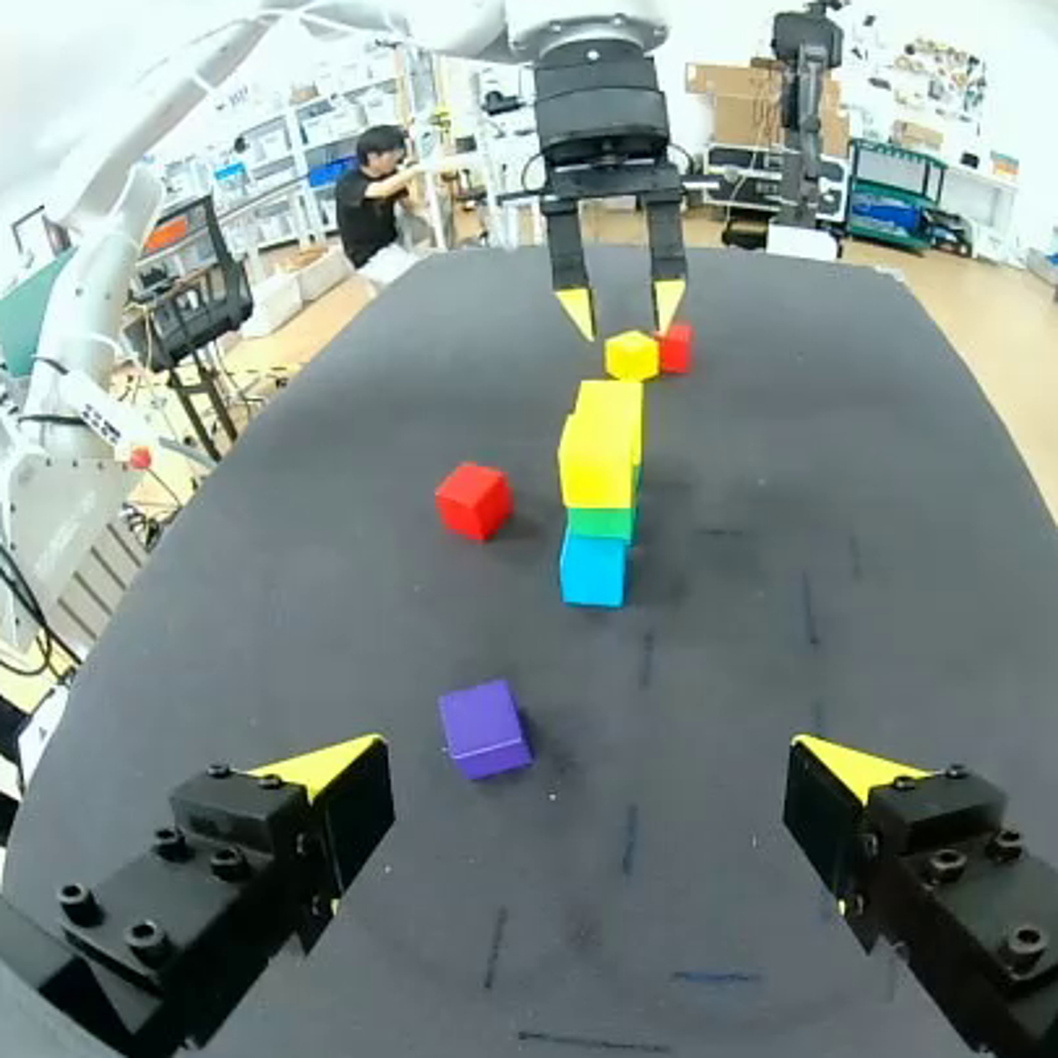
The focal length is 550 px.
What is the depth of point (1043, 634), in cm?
24.4
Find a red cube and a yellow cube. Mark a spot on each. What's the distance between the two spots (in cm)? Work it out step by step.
Red cube: at (472, 499), depth ≈ 29.8 cm
Yellow cube: at (595, 454), depth ≈ 22.6 cm
Gap in the image plane ≈ 7.0 cm
Depth gap = 29.8 - 22.6 = 7.2 cm
Distance = √(gap in the image plane² + depth gap²) = √(7.0² + 7.2²) = 10.0 cm
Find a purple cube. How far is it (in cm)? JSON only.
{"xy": [478, 715], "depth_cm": 21.2}
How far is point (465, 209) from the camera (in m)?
3.350
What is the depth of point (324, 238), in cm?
344.5
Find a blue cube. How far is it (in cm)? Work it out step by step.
Location: (595, 558)
Opposite edges: (591, 605), (594, 538)
Size in the image = √((594 - 591)² + (605 - 538)²) = 67 px
True size ≈ 3.5 cm
Distance = focal length × true size / size in the image = 550 × 3.5 / 67 = 28.7 cm
